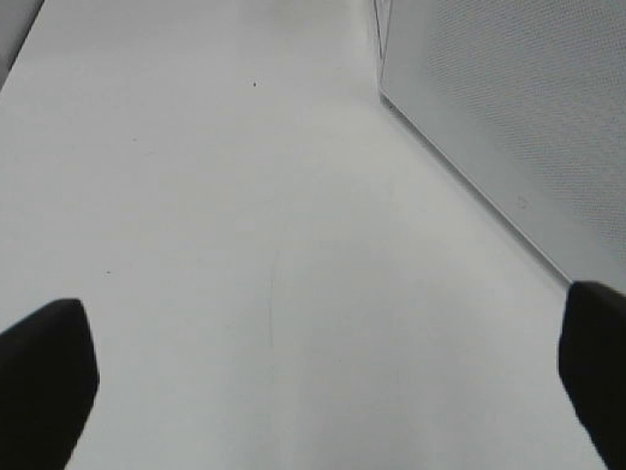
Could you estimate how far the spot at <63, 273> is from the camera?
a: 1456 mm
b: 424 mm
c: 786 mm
b
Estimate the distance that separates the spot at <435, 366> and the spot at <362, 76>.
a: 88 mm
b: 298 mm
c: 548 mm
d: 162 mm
b
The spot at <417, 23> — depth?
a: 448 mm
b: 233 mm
a
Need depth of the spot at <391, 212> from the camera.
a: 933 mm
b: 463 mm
b
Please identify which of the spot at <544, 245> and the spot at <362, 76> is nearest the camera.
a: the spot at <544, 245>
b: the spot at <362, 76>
a
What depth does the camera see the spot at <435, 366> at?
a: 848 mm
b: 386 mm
b
